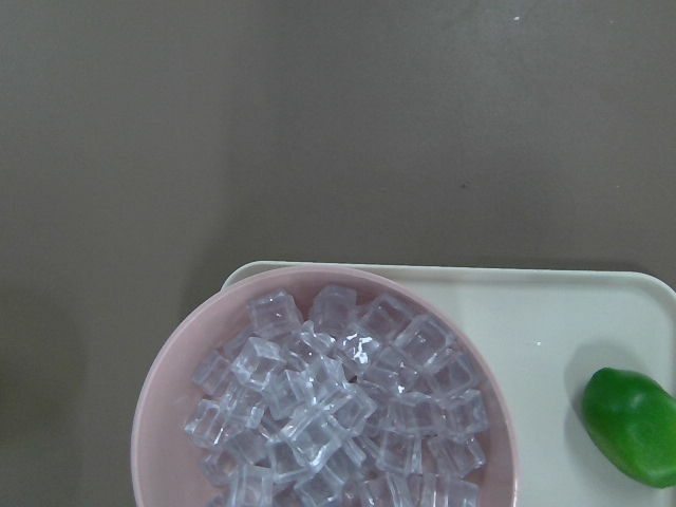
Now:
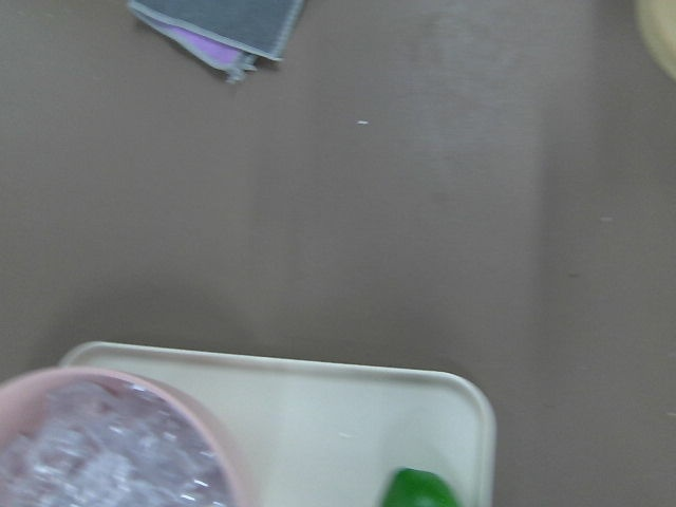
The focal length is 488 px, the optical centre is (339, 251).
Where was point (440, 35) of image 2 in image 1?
out of view
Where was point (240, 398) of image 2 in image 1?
hidden
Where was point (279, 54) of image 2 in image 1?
out of view
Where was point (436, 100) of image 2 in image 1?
out of view
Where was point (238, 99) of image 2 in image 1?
out of view
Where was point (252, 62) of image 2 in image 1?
out of view
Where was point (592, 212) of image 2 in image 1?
out of view
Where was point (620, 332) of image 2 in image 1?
out of view
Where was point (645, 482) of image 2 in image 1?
out of view
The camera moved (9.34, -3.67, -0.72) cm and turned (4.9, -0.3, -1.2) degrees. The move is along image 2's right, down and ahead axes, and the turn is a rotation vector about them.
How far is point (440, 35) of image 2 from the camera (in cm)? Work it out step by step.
Same point in image 1: out of view, so can't triangulate
Estimated depth ≈ 36.1 cm
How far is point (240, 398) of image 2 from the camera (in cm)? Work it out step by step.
Same point in image 1: hidden, so can't triangulate
Estimated depth ≈ 34.7 cm
